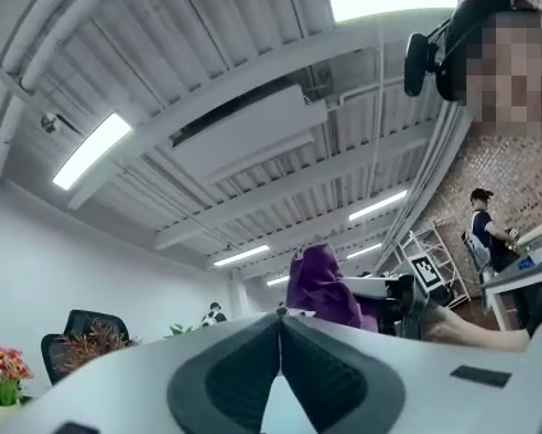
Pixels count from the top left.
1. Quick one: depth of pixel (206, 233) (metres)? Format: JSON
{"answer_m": 4.14}
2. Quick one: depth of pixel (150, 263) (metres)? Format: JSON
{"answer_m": 3.37}
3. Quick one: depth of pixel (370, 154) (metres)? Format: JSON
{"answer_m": 2.83}
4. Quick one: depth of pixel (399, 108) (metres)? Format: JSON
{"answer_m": 2.39}
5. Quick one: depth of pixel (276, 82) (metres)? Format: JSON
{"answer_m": 1.80}
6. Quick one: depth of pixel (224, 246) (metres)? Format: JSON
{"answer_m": 4.87}
